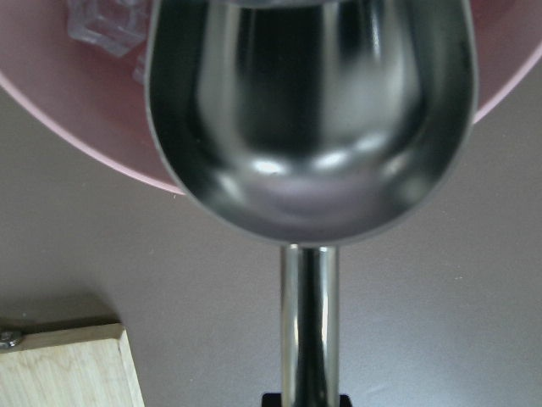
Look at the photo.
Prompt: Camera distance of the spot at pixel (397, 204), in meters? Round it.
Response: 0.11 meters

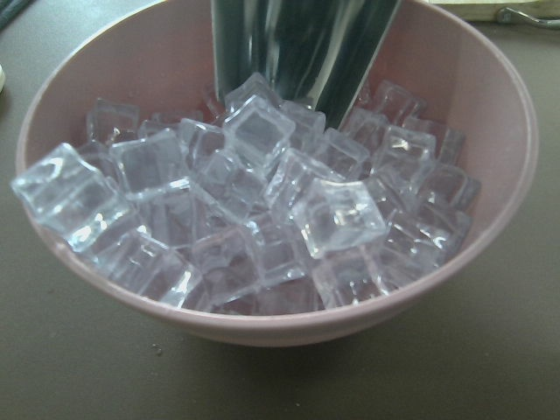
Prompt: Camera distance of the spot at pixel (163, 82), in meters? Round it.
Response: 0.22 meters

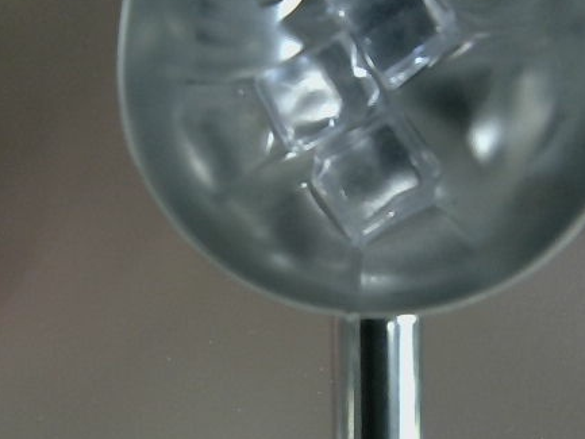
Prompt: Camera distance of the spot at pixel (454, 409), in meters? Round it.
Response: 0.35 meters

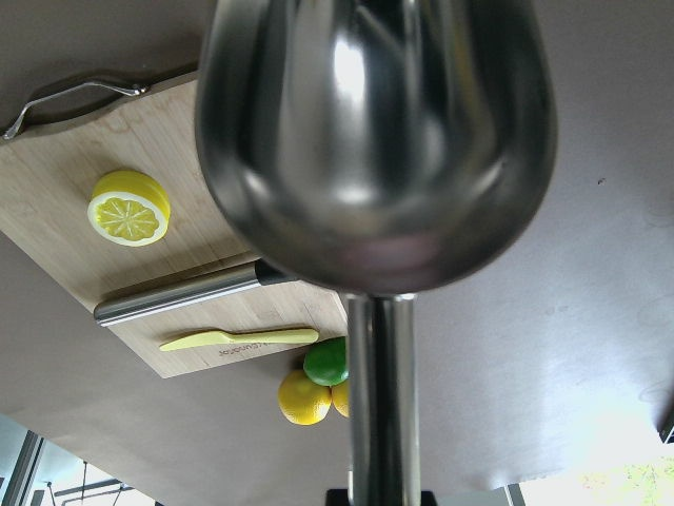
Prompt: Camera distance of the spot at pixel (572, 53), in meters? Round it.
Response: 0.36 meters

